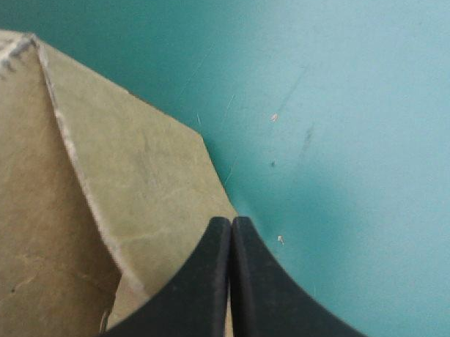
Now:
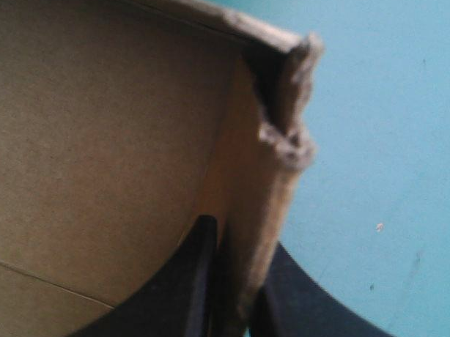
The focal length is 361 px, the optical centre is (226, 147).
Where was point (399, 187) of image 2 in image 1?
[288, 82]
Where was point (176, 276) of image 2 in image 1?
on the gripper
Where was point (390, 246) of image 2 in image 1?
[284, 130]
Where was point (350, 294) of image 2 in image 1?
[257, 172]
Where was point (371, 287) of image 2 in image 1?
[273, 164]
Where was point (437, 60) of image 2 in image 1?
out of view
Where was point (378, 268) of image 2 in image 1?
[277, 149]
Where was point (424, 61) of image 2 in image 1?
out of view
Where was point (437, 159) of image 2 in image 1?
[318, 49]
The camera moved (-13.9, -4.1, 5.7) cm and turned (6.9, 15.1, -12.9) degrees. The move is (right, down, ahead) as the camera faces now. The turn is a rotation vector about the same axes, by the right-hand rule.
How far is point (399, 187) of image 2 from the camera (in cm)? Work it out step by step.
In image 1: (288, 82)
Lens distortion: small
With the camera's turn undone = (288, 82) rotated by (-6.9, -15.1, 12.9) degrees = (200, 131)
Parallax in x = 200 - 399 = -199 px
Pixels from centre = 200 - 226 = -26 px
Depth = (focal length * move right - pixels from centre * move ahead) / parallax = (361 * (-13.9) - (-26) * 5.7) / (-199) = (-5017.9 - (-148.2)) / (-199) = -4869.7 / (-199) = 24.5 cm
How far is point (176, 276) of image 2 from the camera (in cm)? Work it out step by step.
In image 1: it moves with the camera, so can't triangulate
Depth ≈ 8.2 cm
